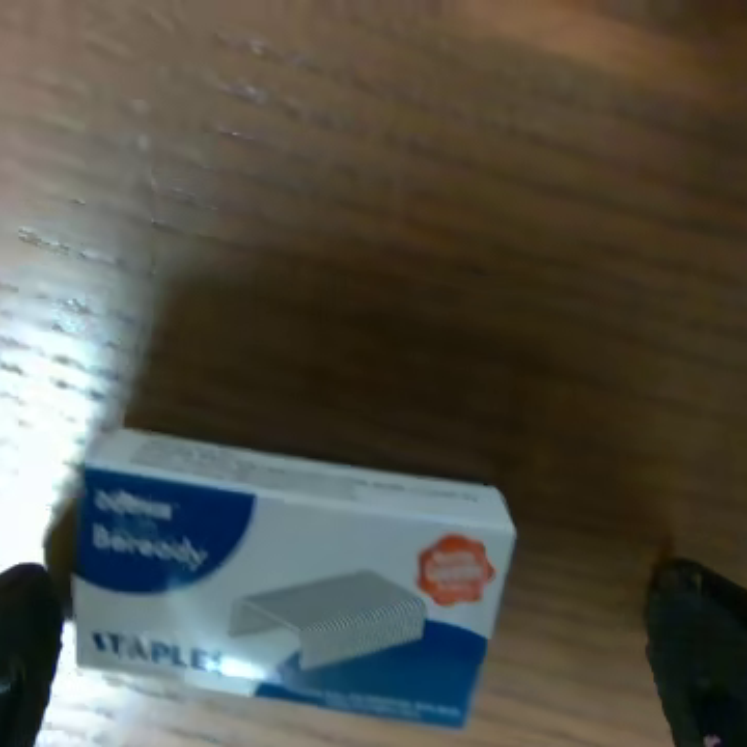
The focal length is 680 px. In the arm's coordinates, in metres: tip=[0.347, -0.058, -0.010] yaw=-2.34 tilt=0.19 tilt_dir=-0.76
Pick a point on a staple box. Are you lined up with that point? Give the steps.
Staple box: at (291, 592)
Where the gripper would land: (342, 617)
Gap right in the picture ≈ -0.006 m
Gap up in the picture ≈ 0.012 m
Picture right, in the arm's axes = (cos(yaw), sin(yaw)) = (cos(-2.34), sin(-2.34)) = (-0.696, -0.718)
Picture up, in the arm's axes = (-sin(yaw), cos(yaw)) = (0.718, -0.696)
Move = gap right × picture right + gap up × picture up = -0.006 × (-0.696, -0.718) + 0.012 × (0.718, -0.696) = (0.013, -0.004) m
Target = tip + move = (0.347, -0.058) + (0.013, -0.004) = (0.360, -0.062) m
Length of the move = √(0.013² + (-0.004)²) = 0.014 m
Lined up (within 0.02 m)? 0.014 < 0.02, so yes
